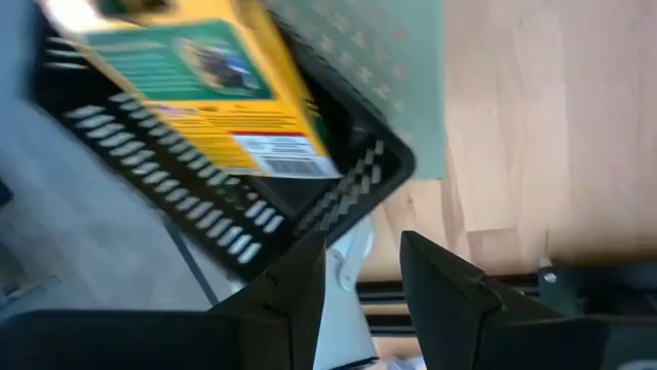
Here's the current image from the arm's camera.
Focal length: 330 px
the point at (481, 117) z distance from camera: 29.2 centimeters
the point at (466, 312) z-depth: 6.4 centimeters
3D dist the point at (527, 147) to the point at (466, 312): 27.7 centimeters
the point at (527, 147) depth value: 29.1 centimeters
